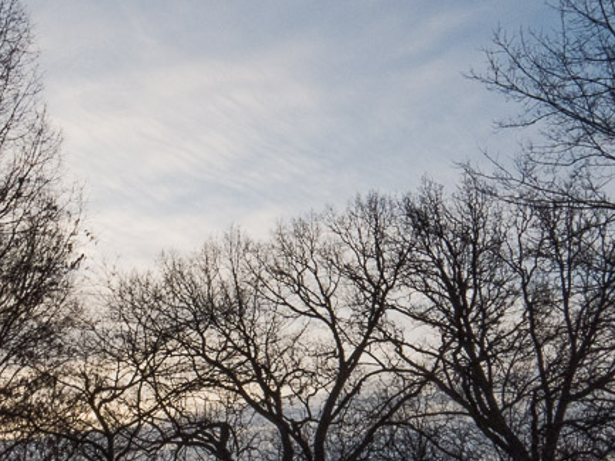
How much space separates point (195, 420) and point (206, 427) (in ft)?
3.67

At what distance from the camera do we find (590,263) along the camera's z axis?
1379cm

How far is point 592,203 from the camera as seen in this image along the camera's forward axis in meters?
11.2

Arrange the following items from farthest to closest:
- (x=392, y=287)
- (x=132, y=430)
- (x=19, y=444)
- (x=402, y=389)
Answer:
1. (x=392, y=287)
2. (x=402, y=389)
3. (x=132, y=430)
4. (x=19, y=444)

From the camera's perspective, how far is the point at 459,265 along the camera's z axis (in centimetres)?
1959

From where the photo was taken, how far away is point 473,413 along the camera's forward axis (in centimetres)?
1670

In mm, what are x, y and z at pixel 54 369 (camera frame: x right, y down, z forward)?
(-3540, 1949, 11504)

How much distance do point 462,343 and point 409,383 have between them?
145 cm

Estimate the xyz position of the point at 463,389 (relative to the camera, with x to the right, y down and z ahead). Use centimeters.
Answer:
(315, 325, 1739)

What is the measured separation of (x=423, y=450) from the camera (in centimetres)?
1054

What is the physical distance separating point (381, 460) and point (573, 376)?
438cm

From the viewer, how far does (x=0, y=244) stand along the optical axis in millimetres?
10732

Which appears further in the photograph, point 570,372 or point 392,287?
point 392,287

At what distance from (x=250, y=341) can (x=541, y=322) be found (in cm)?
1005

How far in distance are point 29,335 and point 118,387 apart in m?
3.74

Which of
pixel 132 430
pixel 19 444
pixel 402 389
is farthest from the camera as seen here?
pixel 402 389

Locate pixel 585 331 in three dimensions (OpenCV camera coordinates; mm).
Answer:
(4303, 1587, 13540)

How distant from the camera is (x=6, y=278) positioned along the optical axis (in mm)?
10228

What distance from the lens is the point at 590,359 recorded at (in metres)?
14.4

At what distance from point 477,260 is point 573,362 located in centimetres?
544

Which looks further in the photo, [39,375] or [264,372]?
[264,372]

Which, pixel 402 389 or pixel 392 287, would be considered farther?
pixel 392 287

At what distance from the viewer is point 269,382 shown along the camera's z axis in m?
24.6
